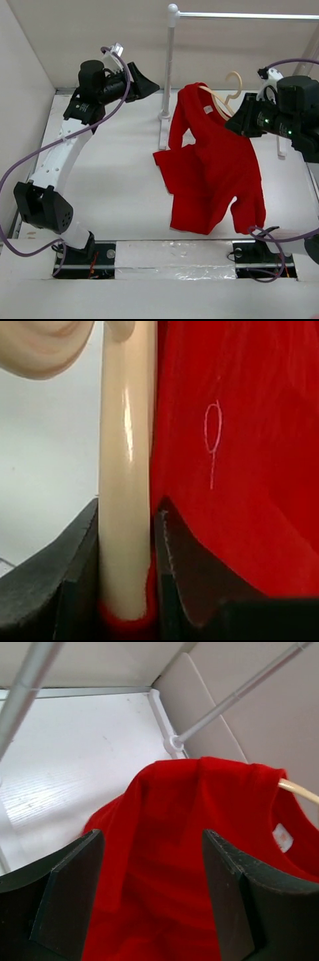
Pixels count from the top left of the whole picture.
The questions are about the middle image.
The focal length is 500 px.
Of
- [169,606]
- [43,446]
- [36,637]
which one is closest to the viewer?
[36,637]

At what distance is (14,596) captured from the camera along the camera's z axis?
0.257 feet

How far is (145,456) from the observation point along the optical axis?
0.379 feet

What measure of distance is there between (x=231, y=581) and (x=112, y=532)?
34 millimetres

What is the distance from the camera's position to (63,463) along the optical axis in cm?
62.3

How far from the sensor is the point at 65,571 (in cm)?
9.0

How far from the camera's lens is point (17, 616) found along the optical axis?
0.212 ft

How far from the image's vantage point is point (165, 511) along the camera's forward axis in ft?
0.418

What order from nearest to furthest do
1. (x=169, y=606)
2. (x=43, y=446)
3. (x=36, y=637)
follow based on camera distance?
1. (x=36, y=637)
2. (x=169, y=606)
3. (x=43, y=446)

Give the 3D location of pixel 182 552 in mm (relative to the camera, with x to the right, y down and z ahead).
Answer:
(4, 14, 100)

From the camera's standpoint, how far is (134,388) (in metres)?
0.116

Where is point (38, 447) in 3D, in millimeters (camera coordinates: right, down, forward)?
(-156, -43, 639)

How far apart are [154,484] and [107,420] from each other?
0.071ft

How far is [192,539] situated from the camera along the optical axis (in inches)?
4.26

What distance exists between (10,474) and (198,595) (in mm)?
613

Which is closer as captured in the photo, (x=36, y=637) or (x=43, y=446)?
(x=36, y=637)

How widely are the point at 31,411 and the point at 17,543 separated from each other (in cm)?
17.3

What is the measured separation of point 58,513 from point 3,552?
101 mm

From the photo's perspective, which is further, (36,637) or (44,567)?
(44,567)

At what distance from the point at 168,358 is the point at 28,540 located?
54.1 centimetres

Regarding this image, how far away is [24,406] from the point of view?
64.8 cm

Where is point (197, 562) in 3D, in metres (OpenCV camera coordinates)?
(0.007, 0.015, 0.094)
